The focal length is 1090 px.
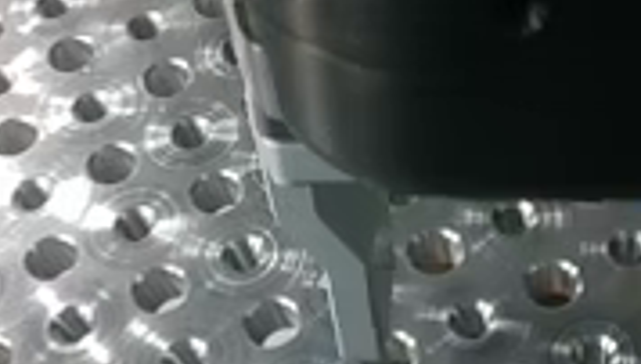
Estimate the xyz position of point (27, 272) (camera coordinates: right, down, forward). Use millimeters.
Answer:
(-48, 15, 192)

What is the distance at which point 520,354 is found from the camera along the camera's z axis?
0.164 metres

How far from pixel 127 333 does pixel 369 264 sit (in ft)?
0.172

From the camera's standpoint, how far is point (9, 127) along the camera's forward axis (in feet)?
0.694

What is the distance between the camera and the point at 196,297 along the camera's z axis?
182mm

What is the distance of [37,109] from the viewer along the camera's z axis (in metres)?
0.212

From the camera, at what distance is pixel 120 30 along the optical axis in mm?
220

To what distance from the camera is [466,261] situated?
0.576 ft

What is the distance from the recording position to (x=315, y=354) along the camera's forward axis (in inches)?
6.75

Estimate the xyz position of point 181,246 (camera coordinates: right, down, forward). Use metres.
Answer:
(-0.023, 0.011, 0.189)

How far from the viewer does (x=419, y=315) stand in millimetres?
171

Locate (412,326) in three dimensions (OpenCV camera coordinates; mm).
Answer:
(14, 23, 171)

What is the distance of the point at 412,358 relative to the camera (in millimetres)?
169
